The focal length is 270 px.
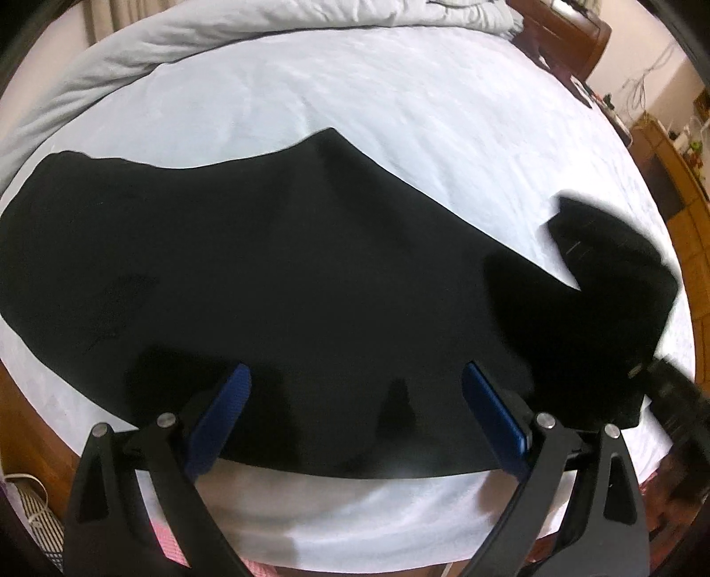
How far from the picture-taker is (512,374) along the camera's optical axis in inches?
6.53

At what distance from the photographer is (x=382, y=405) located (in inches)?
5.75

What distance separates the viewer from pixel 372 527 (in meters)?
0.12

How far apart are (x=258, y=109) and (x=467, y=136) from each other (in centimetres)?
25.3

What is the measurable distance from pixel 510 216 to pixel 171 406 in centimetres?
32.7

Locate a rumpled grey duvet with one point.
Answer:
[133, 58]

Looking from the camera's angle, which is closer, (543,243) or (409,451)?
(409,451)

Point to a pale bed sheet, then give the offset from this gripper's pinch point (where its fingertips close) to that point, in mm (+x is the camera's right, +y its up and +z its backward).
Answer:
[355, 97], offset (3, 270, -137)

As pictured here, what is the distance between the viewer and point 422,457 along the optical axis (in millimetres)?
137

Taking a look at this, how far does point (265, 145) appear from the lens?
0.21 m

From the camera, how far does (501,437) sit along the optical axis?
0.239ft

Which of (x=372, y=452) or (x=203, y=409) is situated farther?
(x=372, y=452)

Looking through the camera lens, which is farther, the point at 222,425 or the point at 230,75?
the point at 230,75

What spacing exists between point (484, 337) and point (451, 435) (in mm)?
70

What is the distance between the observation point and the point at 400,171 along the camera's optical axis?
22.9cm

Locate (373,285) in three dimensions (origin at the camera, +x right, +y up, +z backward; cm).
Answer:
(1.2, 0.6, -16.7)

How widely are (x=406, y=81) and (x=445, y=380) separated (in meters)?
0.40

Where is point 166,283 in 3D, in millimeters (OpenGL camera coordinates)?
(-116, 7, -142)

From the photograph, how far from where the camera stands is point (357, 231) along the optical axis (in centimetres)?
17.6
